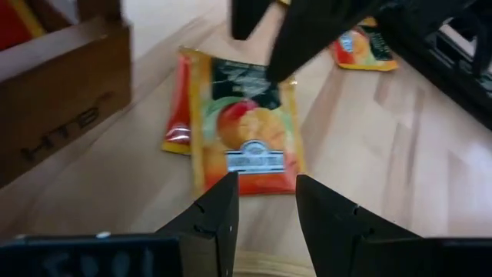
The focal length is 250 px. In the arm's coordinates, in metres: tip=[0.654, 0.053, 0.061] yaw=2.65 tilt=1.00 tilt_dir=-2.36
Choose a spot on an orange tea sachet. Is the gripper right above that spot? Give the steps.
Orange tea sachet: at (247, 142)
Going straight down, the gripper lands at: (252, 198)
Error right in the image ≈ -0.008 m
Error up in the image ≈ 0.025 m
Image right, in the arm's axes = (cos(yaw), sin(yaw)) = (cos(2.65), sin(2.65)) = (-0.882, 0.472)
Image up, in the arm's axes = (-sin(yaw), cos(yaw)) = (-0.472, -0.882)
Move = error right × image right + error up × image up = -0.008 × (-0.882, 0.472) + 0.025 × (-0.472, -0.882) = (-0.005, -0.026) m
New position = tip + move = (0.654, 0.053) + (-0.005, -0.026) = (0.649, 0.027) m
Length of the move = √((-0.005)² + (-0.026)²) = 0.026 m
Lined up (within 0.02 m)? 0.026 ≥ 0.02, so no
